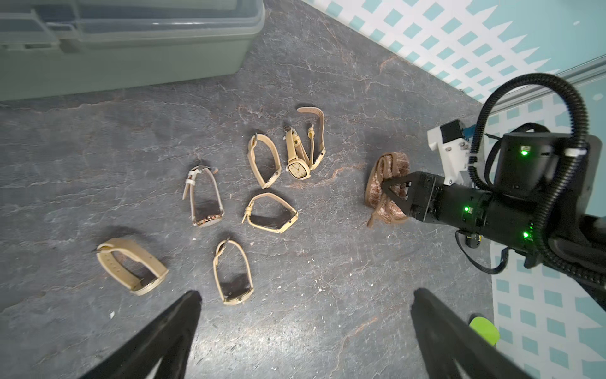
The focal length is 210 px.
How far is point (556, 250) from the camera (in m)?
0.202
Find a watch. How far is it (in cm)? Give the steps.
Location: (213, 219)
Edges: (191, 169), (211, 224)
Span in the image = √((211 - 191)² + (224 - 169)²) = 59 px
Real span ≈ 7.3 cm
Distance = focal length × real span / span in the image = 210 × 7.3 / 59 = 26.0 cm
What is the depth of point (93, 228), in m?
0.242
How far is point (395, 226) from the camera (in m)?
0.442
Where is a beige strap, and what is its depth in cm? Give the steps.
Location: (125, 246)
Edges: (103, 243), (157, 286)
Span in the image = √((157 - 103)² + (286 - 243)²) = 69 px
Real span ≈ 7.2 cm
Distance = focal length × real span / span in the image = 210 × 7.2 / 69 = 21.9 cm
